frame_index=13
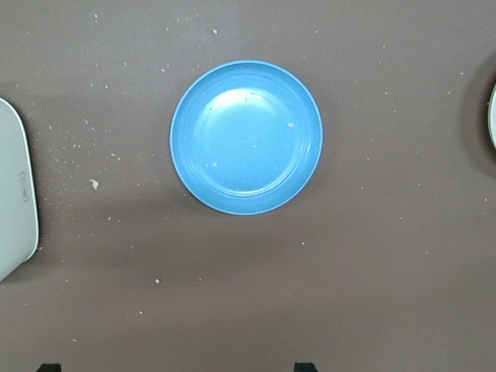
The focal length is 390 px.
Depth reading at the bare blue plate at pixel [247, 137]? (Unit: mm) The bare blue plate at pixel [247, 137] sits about 527 millimeters away.
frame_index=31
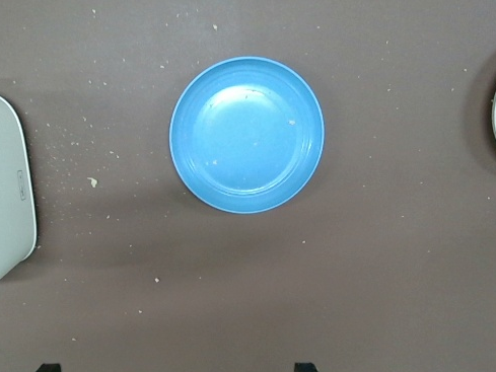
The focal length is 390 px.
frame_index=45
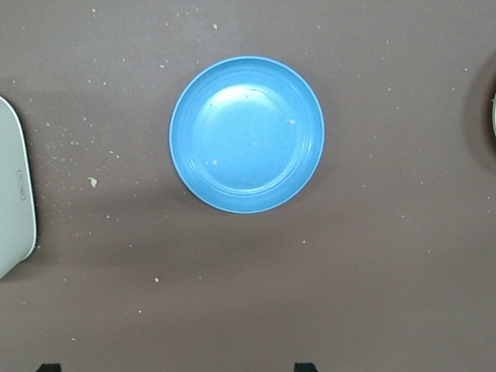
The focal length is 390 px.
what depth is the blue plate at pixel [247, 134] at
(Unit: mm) I'd estimate 519 millimeters.
